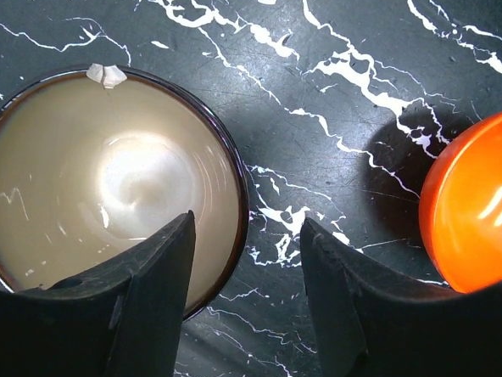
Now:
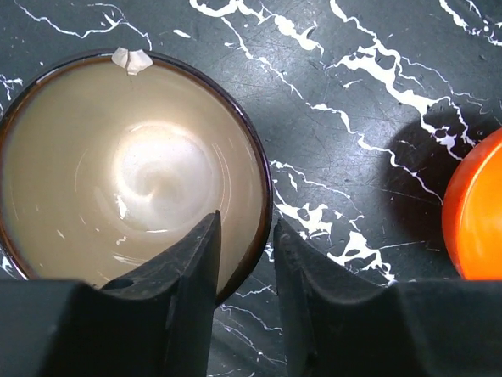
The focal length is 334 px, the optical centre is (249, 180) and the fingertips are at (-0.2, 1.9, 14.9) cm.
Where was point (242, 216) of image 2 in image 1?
[222, 222]
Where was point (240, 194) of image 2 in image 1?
[219, 201]
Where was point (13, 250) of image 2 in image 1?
out of view
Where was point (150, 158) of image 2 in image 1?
[132, 168]
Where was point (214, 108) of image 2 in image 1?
[190, 118]
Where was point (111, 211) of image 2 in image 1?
[95, 221]
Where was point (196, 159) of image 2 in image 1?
[177, 168]
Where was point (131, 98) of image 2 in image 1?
[109, 112]
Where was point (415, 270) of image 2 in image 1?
[399, 267]
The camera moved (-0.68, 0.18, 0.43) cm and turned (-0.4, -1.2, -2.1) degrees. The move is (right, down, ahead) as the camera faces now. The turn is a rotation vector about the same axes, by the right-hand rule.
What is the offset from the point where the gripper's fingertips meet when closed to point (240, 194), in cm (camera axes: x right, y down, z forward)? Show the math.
Same point in image 1: (219, 201)
Lens distortion: small
Without the rotation = (219, 201) rotated by (0.4, 1.2, 2.1) degrees = (225, 198)
Parallax in x = 225 - 240 = -15 px
Pixels from centre = 225 - 249 = -24 px
Depth = (focal length × move right - pixels from centre × move ahead) / parallax = (334 × (-0.68) - (-24) × 0.43) / (-15) = (-227.12 - (-10.32)) / (-15) = -216.8 / (-15) = 14.5 cm
Right of the camera = (x - centre x) × depth / focal length = (240 - 249) × 14.5 / 334 = -0.4 cm
Down from the camera = (y - centre y) × depth / focal length = (194 - 180) × 14.5 / 334 = 0.6 cm
From the fingertips = (right, down, depth) - fingertips = (-0.4, 0.6, 14.5) - (-0.2, 1.9, 14.9) = (-0.2, -1.3, -0.4) cm
Between the fingers? maybe
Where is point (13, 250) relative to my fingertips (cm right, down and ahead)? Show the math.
Same point in image 1: out of view, so can't triangulate
Depth by eye ≈ 13.5 cm
Right of the camera ≈ -9.7 cm
Down from the camera ≈ 2.9 cm
From the fingertips = (right, down, depth) - fingertips = (-9.7, 2.9, 13.5) - (-0.2, 1.9, 14.9) = (-9.5, 1.0, -1.4) cm
Between the fingers? no
